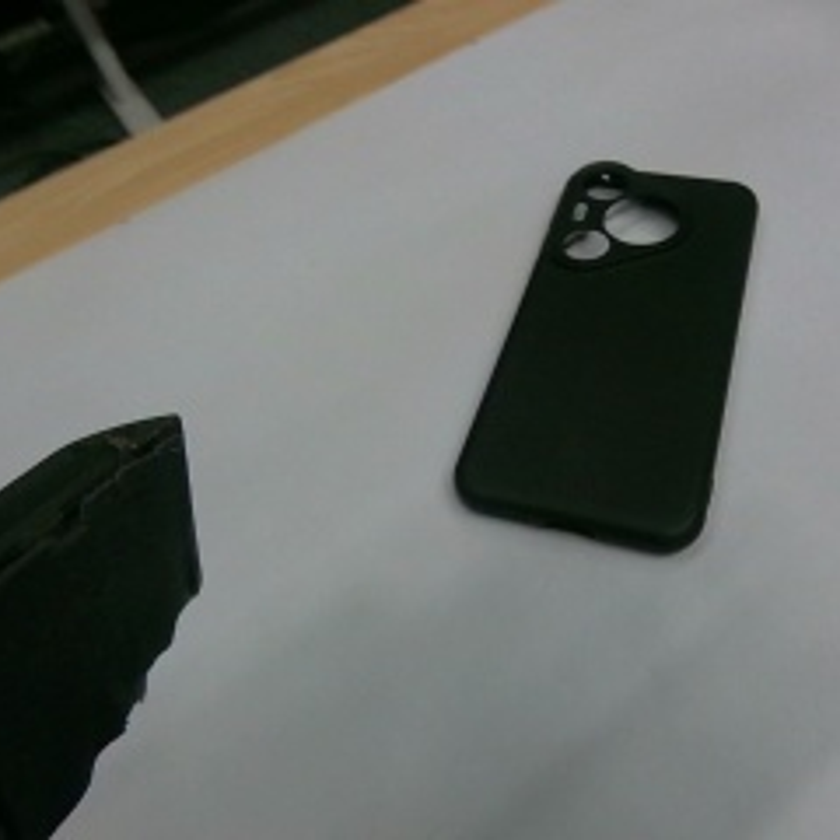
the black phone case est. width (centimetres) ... 7.6
